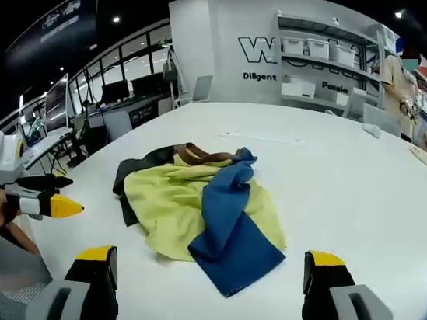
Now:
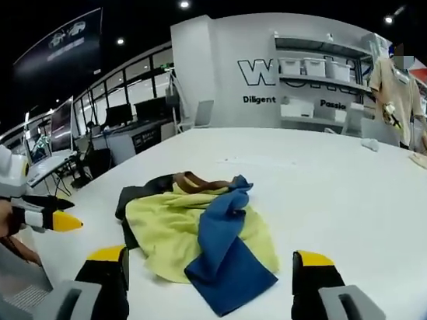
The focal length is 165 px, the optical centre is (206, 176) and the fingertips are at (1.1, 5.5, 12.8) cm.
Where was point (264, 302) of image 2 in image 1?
[273, 281]
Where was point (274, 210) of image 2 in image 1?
[278, 185]
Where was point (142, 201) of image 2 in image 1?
[142, 174]
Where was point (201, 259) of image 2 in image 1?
[206, 234]
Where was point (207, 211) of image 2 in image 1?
[210, 184]
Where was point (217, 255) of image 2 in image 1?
[223, 230]
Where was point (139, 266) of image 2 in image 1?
[139, 244]
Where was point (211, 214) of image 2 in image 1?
[214, 187]
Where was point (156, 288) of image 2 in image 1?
[158, 267]
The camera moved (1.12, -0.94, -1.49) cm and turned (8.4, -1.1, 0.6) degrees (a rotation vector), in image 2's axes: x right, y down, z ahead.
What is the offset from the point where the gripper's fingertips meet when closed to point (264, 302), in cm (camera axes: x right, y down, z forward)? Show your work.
Same point in image 1: (273, 281)
Lens distortion: significant, but it mostly cancels in the depth
With the camera's turn undone = (273, 281) rotated by (-8.4, 1.1, -0.6) degrees = (286, 319)
Disparity in x = 286 − 264 = 22 px
Pixels from centre = 286 − 206 = 80 px
Depth = (focal length × move right − pixels from centre × move ahead) ÷ disparity = (165 × 1.12 − 80 × (-1.49)) ÷ 22 = (184.8 − (-119.2)) ÷ 22 = 304 ÷ 22 = 13.8 cm
Right of the camera ≈ 6.7 cm
Down from the camera ≈ 14.4 cm
From the fingertips = (right, down, depth) − fingertips = (6.7, 14.4, 13.8) − (1.1, 5.5, 12.8) = (5.6, 8.9, 1.0) cm
Between the fingers? no
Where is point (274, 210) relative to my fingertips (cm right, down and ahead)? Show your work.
Same point in image 1: (278, 185)
Lens distortion: small
With the camera's turn undone = (278, 185) rotated by (-8.4, 1.1, -0.6) degrees = (283, 209)
Disparity in x = 283 − 274 = 9 px, too small to triangulate
Estimated depth ≈ 30.3 cm
Right of the camera ≈ 13.5 cm
Down from the camera ≈ 6.6 cm
From the fingertips = (right, down, depth) − fingertips = (13.5, 6.6, 30.3) − (1.1, 5.5, 12.8) = (12.4, 1.1, 17.5) cm
Between the fingers? no
